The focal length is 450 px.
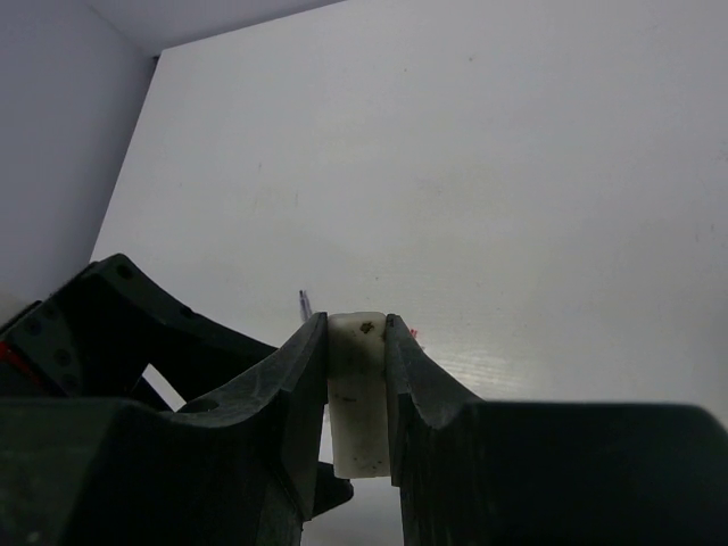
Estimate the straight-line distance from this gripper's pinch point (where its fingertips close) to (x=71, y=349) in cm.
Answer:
11.2

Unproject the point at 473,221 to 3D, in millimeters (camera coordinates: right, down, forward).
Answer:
(100, -49, 450)

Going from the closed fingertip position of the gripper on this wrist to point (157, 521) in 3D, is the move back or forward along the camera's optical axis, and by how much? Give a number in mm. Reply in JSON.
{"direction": "back", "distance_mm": 107}

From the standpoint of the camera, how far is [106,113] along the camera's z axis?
76.0 cm

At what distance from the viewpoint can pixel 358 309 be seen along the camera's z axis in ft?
1.539

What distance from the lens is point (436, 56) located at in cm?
53.8

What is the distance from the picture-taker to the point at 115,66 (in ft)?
2.545

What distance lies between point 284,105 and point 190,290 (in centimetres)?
28.4

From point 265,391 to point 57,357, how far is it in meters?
0.125

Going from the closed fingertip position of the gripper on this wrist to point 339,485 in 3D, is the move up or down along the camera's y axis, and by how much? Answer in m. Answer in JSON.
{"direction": "down", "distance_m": 0.058}

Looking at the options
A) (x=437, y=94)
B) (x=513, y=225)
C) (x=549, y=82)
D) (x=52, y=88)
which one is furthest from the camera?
(x=52, y=88)

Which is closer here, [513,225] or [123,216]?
[513,225]

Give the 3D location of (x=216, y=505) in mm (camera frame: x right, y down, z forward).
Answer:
(-20, 30, 56)

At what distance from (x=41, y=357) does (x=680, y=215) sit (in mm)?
444

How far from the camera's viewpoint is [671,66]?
0.418m

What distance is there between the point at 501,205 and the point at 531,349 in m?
0.145

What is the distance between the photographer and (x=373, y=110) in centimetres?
55.0

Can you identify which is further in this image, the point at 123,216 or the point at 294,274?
the point at 123,216

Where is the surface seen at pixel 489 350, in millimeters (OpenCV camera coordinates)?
(104, 73, 403)

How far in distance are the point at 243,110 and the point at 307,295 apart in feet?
1.057

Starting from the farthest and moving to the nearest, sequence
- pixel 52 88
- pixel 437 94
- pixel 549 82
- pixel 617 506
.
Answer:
pixel 52 88, pixel 437 94, pixel 549 82, pixel 617 506

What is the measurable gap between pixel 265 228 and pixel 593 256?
1.221ft

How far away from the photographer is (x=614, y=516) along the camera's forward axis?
0.029 m

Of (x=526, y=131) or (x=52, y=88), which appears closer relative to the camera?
(x=526, y=131)

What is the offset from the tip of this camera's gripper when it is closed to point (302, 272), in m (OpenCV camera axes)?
(-0.077, -0.016, 0.367)

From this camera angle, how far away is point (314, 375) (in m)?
0.116

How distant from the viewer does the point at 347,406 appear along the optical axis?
146 mm
